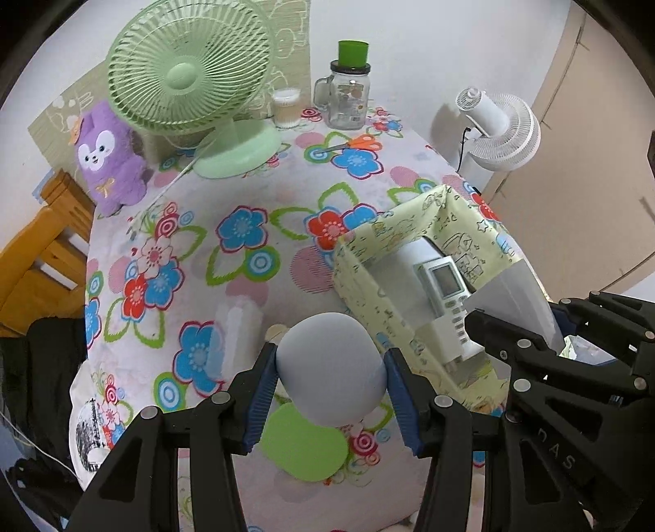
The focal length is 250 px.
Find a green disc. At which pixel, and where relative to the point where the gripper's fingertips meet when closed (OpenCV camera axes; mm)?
[305, 448], offset (-25, 132, 87)

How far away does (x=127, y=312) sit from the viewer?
274mm

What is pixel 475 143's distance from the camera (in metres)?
0.589

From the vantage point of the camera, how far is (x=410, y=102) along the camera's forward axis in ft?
1.858

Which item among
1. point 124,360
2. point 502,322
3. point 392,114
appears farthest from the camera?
point 392,114

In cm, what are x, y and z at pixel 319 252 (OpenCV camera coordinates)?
(-1.3, -4.2, 31.6)

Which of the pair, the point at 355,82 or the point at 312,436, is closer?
the point at 312,436

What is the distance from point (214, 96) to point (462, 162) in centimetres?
110.9

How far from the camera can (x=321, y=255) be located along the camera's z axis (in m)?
0.314

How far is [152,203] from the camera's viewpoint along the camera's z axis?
0.350 meters

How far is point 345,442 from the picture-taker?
22.1cm

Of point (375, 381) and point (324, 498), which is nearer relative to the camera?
point (375, 381)

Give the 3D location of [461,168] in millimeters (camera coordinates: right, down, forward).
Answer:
(639, -569, 1008)

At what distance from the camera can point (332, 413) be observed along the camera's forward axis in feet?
0.334

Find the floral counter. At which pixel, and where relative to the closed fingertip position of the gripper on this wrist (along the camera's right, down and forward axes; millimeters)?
(246, 197), offset (-128, -171, 222)

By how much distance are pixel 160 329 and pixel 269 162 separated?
314mm

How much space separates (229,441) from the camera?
2.38 inches

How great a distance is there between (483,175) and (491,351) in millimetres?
1429

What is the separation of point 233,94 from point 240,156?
150mm
